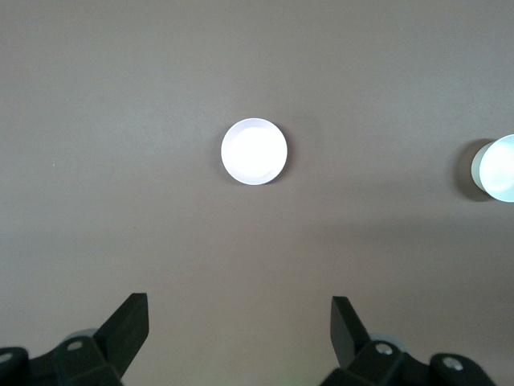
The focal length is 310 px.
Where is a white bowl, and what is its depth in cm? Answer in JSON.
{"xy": [495, 167], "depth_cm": 54.7}
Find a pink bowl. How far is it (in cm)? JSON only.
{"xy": [253, 152], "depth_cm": 59.7}
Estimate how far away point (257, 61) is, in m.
0.583
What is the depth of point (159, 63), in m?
0.593
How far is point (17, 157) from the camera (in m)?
0.635
